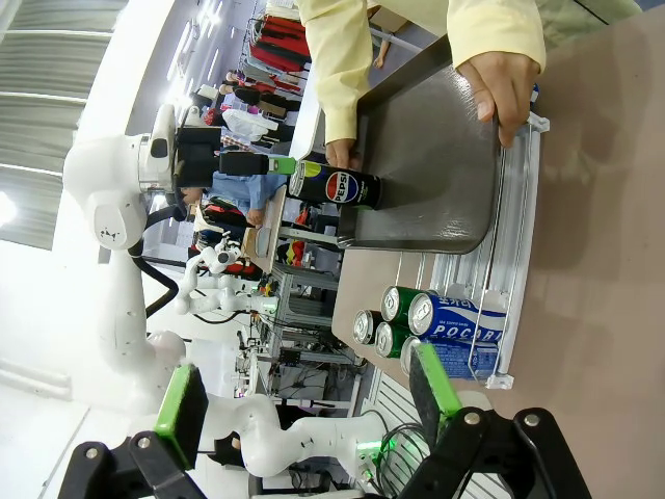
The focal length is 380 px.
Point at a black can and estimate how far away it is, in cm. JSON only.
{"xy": [315, 182], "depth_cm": 54.2}
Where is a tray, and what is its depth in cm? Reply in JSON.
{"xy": [423, 140], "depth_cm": 49.9}
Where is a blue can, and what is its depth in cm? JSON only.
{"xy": [437, 317], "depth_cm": 43.3}
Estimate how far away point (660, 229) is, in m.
0.289
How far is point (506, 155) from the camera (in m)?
0.536
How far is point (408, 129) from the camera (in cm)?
53.7
